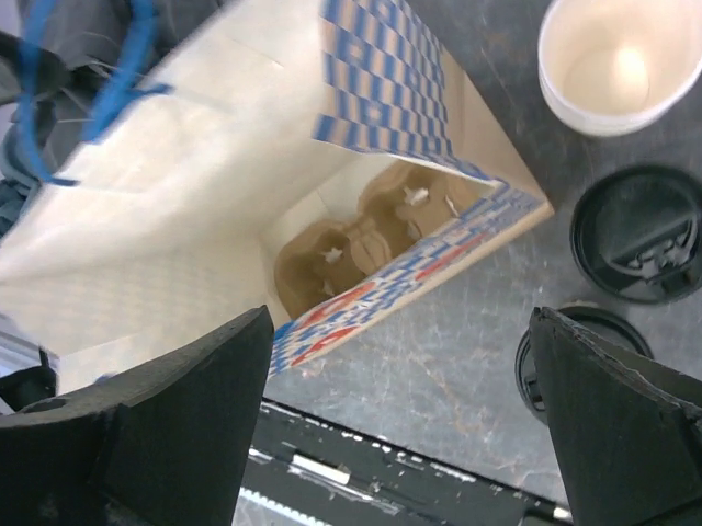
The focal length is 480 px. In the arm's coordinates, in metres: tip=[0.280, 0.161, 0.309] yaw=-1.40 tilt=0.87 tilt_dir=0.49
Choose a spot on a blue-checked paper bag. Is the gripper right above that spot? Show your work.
Blue-checked paper bag: pixel (104, 289)
Going straight down, the gripper lands at: (517, 258)
Gap right in the image ≈ -0.244 m
Gap up in the image ≈ -0.014 m
Image right, in the arm's axes = (cos(yaw), sin(yaw)) = (cos(-1.40), sin(-1.40)) = (0.170, -0.985)
Image up, in the arm's axes = (-sin(yaw), cos(yaw)) = (0.985, 0.170)
Move = gap right × image right + gap up × image up = -0.244 × (0.170, -0.985) + (-0.014) × (0.985, 0.170) = (-0.055, 0.238) m
Target = tip + move = (0.280, 0.161) + (-0.055, 0.238) = (0.225, 0.399) m
Distance to move = √((-0.055)² + 0.238²) = 0.244 m
Lined up (within 0.02 m)? 0.244 ≥ 0.02, so no
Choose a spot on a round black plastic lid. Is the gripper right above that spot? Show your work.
Round black plastic lid: pixel (650, 232)
Going straight down, the gripper lands at: (517, 258)
Gap right in the image ≈ 0.094 m
Gap up in the image ≈ 0.025 m
Image right, in the arm's axes = (cos(yaw), sin(yaw)) = (cos(-1.40), sin(-1.40)) = (0.170, -0.985)
Image up, in the arm's axes = (-sin(yaw), cos(yaw)) = (0.985, 0.170)
Move = gap right × image right + gap up × image up = 0.094 × (0.170, -0.985) + 0.025 × (0.985, 0.170) = (0.041, -0.088) m
Target = tip + move = (0.280, 0.161) + (0.041, -0.088) = (0.321, 0.073) m
Distance to move = √(0.041² + (-0.088)²) = 0.097 m
Lined up (within 0.02 m)? 0.097 ≥ 0.02, so no
